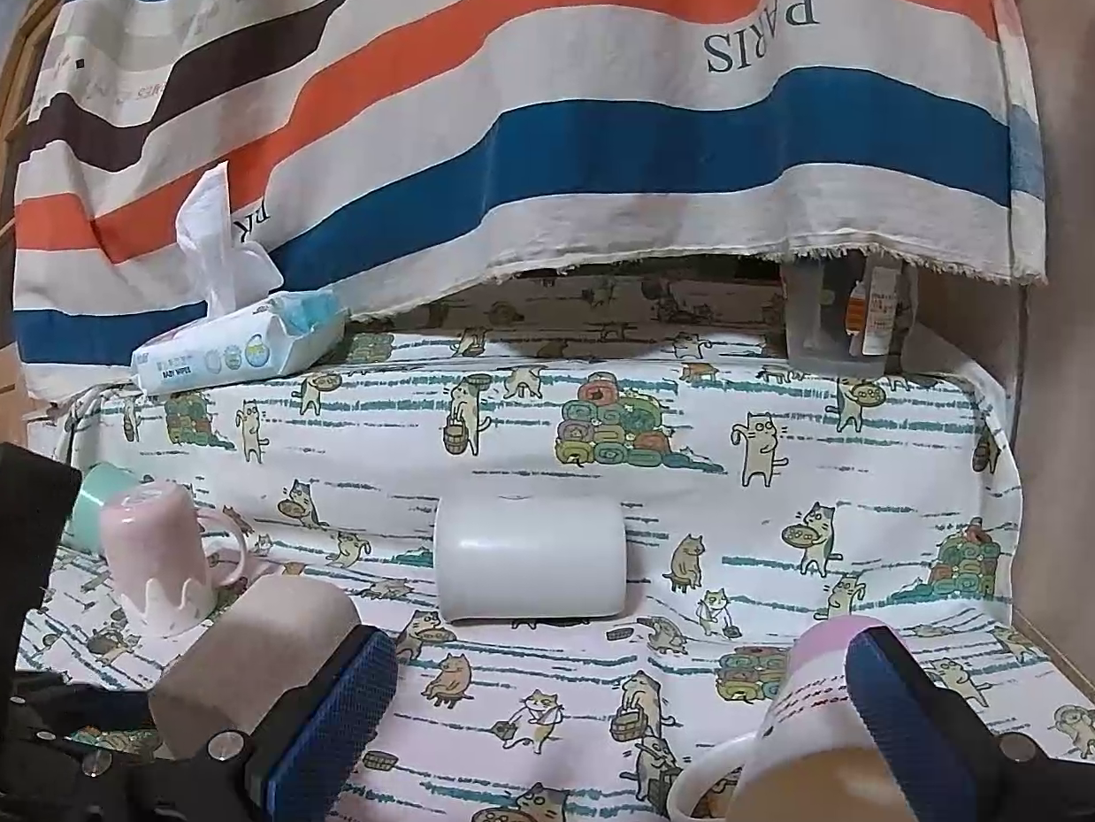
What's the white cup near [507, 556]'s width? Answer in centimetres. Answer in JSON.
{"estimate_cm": 7.3}
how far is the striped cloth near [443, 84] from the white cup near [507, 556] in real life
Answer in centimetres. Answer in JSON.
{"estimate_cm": 35.2}
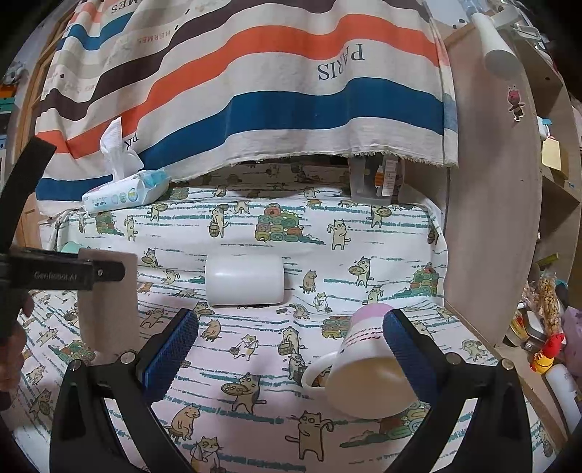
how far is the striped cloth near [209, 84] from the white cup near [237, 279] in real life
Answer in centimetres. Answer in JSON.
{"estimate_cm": 35.5}
